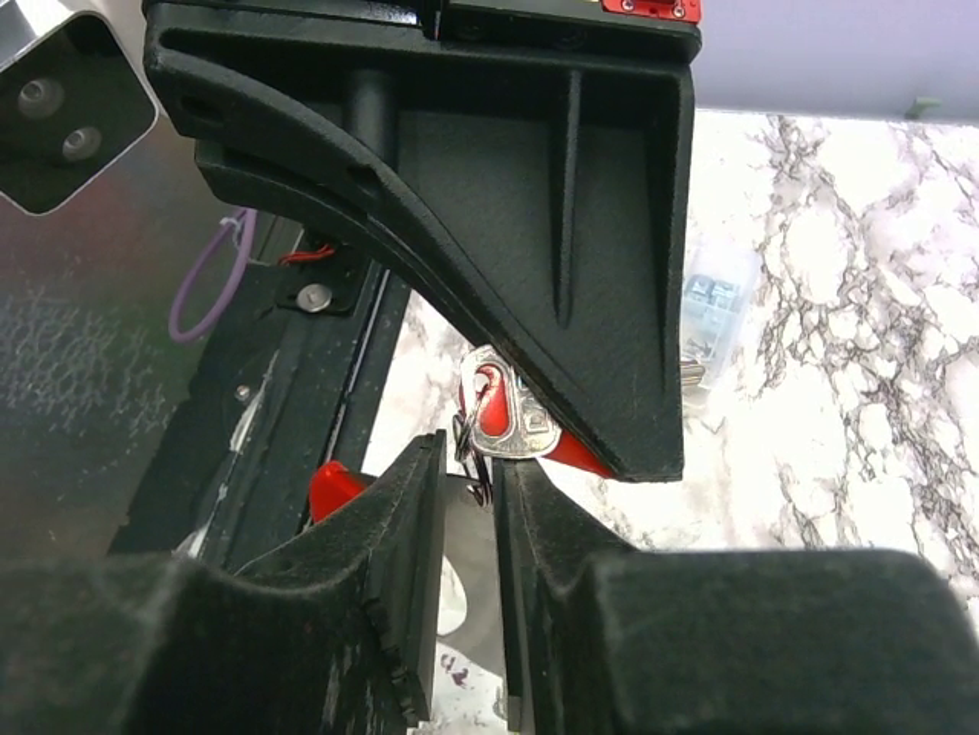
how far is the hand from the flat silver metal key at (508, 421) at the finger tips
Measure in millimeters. approximately 30 millimetres
